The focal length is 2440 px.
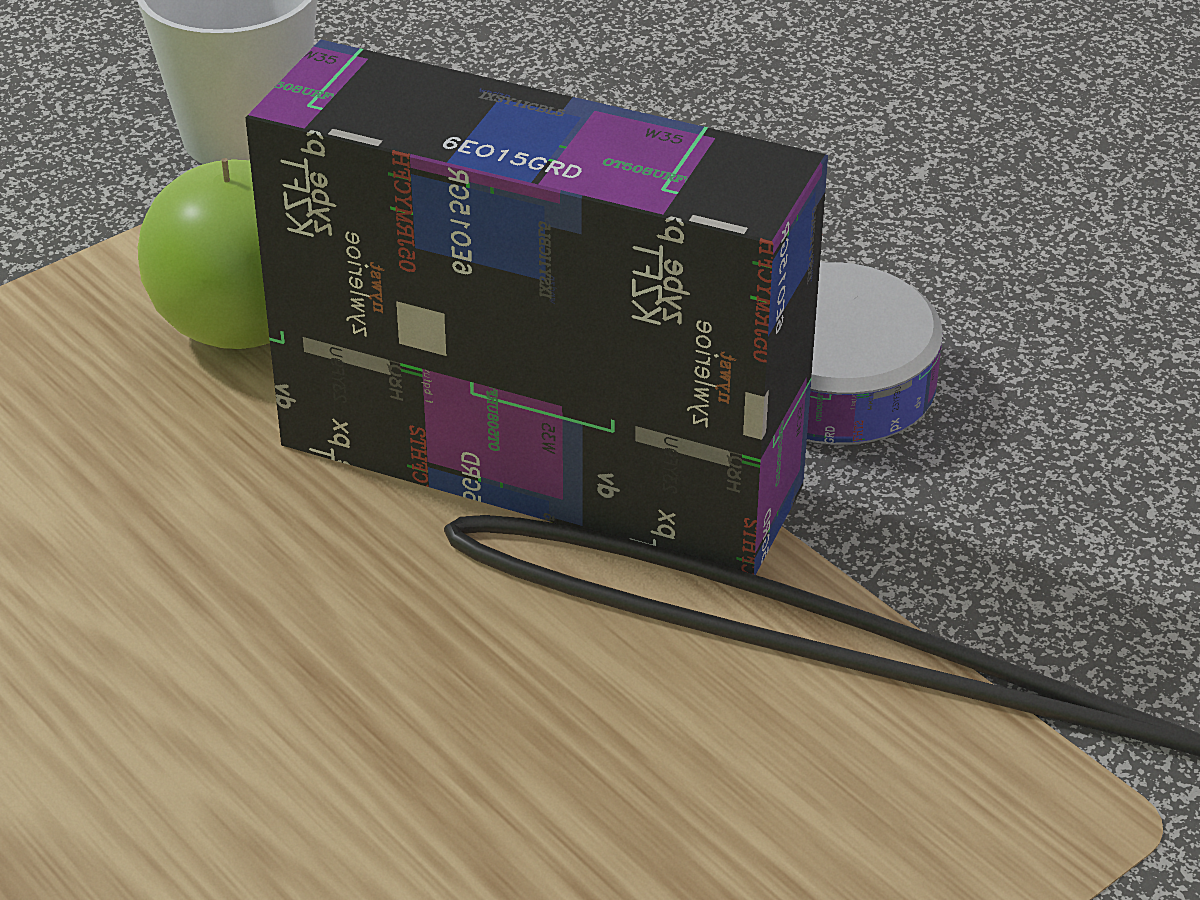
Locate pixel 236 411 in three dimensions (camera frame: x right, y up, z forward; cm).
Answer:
(-14.8, 1.6, 99.5)

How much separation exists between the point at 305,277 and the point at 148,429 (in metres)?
0.117

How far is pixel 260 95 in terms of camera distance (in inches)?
43.25

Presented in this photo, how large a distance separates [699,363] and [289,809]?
0.211 meters

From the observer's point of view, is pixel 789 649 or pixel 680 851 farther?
pixel 789 649

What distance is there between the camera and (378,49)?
3.970 ft

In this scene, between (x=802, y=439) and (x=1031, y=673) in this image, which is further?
(x=802, y=439)

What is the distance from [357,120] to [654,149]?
0.108 meters

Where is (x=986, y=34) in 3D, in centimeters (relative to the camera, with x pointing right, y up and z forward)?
(19.4, 20.8, 122.2)

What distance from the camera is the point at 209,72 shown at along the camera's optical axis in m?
1.085

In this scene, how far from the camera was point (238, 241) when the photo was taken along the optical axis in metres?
0.976

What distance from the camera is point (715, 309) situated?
0.846m

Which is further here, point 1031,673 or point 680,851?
point 1031,673

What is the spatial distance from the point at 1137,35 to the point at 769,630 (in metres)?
0.477

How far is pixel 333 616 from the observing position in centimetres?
90.5

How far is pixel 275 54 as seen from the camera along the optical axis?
108.6 cm

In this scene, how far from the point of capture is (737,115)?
116.5 centimetres

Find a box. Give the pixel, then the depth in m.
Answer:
[539, 299], 0.875 m
